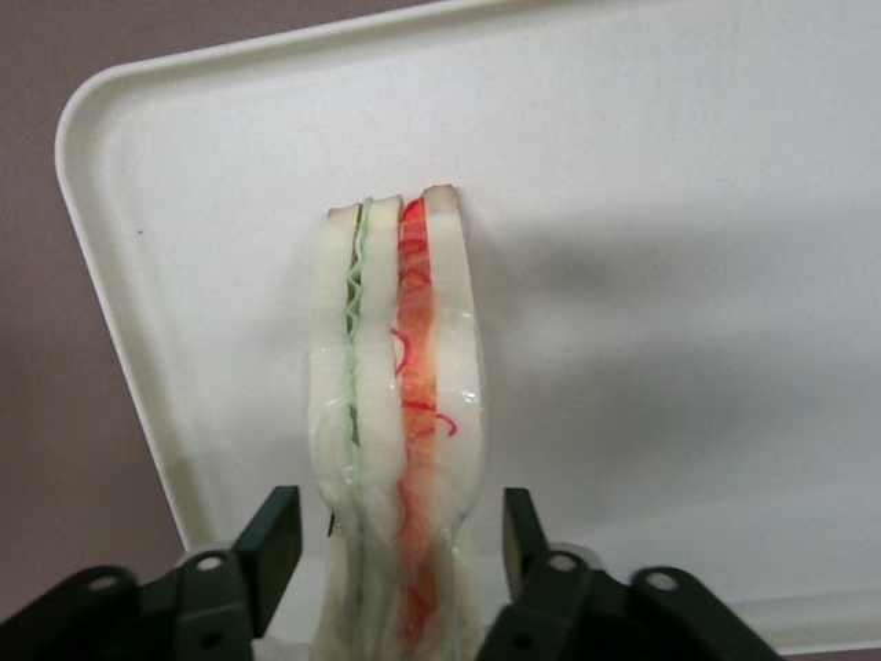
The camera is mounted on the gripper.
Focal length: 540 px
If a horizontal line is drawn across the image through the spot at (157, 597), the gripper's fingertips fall above it.
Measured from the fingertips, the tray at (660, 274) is 5 inches away.
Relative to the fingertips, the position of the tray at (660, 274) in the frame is higher.
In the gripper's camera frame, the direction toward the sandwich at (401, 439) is up.
